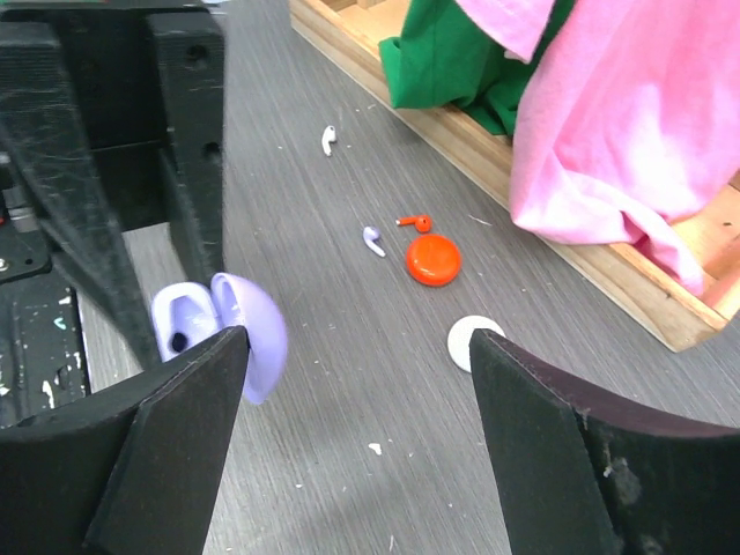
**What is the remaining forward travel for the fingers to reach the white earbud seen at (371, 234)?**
It's 22.5cm.

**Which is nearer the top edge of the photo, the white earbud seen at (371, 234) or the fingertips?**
The white earbud seen at (371, 234) is closer to the top edge than the fingertips.

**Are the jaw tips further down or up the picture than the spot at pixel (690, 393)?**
In the picture, the jaw tips appear further up.

